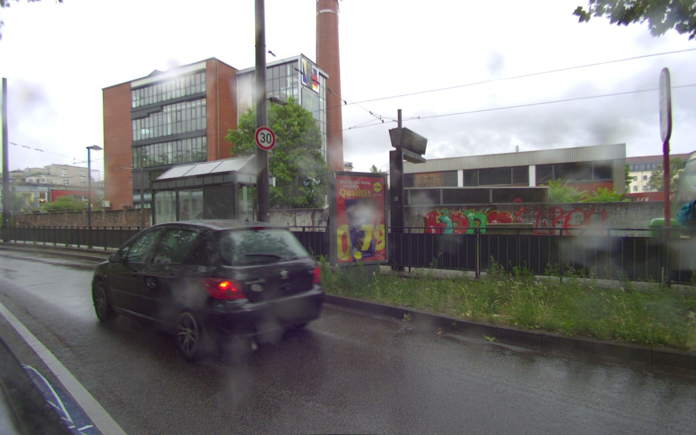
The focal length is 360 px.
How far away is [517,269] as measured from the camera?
6.03 m

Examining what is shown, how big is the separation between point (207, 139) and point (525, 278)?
3717 cm

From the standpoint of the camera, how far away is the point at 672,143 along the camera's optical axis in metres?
5.82

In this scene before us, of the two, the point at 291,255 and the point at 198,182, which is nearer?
the point at 291,255

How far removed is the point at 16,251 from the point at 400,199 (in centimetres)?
2197

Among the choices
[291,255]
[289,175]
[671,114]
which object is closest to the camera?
[291,255]

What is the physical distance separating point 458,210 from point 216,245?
46.7ft

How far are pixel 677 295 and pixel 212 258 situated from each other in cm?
650

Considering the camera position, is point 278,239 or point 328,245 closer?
point 278,239

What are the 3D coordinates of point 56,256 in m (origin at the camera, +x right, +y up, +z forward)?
(-12.96, -1.76, 16.36)

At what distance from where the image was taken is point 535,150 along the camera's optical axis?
69.1 ft

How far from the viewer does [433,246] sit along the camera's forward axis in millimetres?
7633

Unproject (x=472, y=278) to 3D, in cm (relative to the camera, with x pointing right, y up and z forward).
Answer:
(255, -118, 709)

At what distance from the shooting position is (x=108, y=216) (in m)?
33.7

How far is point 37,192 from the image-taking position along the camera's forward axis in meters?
61.3

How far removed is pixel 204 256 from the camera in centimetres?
423

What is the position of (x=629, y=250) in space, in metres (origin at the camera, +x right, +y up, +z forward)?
(4.75, -0.55, 6.00)

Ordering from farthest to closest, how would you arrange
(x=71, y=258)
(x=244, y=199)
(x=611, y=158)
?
1. (x=611, y=158)
2. (x=71, y=258)
3. (x=244, y=199)

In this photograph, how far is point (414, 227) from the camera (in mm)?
7840

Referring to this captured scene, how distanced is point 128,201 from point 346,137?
45037mm

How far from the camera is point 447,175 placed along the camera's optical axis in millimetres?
23333

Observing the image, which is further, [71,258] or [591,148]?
[591,148]

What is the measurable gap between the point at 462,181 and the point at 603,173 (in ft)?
29.5
